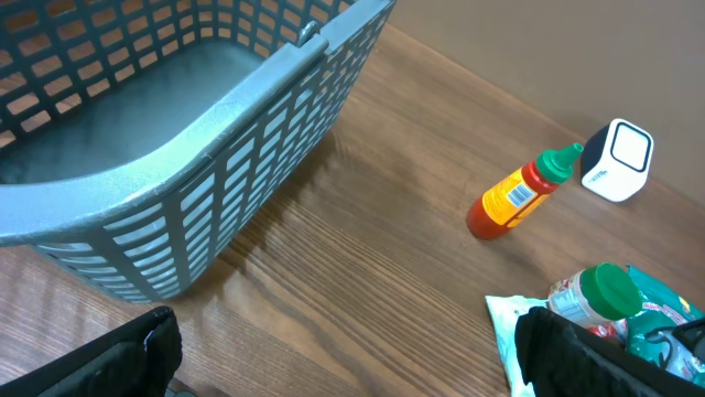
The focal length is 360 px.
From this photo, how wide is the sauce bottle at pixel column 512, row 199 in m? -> 0.049 m.
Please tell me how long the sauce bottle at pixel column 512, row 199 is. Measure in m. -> 0.182 m.
